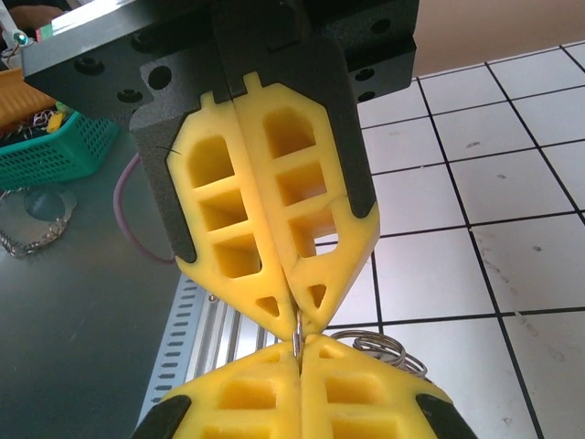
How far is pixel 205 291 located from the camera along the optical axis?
0.409 meters

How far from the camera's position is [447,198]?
15.84 inches

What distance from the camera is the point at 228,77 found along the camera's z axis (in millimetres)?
80

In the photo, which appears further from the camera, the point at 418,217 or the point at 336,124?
the point at 418,217

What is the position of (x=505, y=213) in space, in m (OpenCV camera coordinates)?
(0.219, -0.010, 0.369)

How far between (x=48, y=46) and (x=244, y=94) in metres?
0.052

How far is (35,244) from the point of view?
1.783ft

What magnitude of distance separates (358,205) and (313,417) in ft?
0.143

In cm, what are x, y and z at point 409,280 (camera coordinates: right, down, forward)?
(11.4, 5.5, 35.0)

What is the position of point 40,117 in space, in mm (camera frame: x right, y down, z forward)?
(-423, -178, 601)

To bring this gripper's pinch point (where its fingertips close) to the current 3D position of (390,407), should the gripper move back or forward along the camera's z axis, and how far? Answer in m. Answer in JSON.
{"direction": "back", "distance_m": 0.033}

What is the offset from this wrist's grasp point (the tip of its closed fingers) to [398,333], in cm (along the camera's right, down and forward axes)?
(9.3, 6.4, 22.8)

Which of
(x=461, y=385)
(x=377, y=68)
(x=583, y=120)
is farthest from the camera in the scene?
(x=583, y=120)

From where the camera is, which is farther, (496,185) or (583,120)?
(583,120)

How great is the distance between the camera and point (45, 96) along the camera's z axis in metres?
0.626

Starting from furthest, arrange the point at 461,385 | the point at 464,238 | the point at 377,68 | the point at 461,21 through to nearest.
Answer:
the point at 461,21
the point at 464,238
the point at 461,385
the point at 377,68

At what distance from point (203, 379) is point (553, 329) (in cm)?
32.2

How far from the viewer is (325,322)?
8.8 cm

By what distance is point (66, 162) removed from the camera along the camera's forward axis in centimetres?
60.2

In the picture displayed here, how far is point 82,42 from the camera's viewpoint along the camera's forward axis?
0.085 m

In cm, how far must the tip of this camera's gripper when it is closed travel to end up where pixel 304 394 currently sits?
3.0

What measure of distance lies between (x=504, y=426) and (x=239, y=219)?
0.274 metres

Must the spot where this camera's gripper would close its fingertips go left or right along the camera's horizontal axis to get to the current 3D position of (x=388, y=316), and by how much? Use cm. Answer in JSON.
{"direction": "right", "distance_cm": 8.7}

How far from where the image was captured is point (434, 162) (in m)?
0.441

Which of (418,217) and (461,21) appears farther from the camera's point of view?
(461,21)

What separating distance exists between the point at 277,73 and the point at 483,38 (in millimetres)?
641
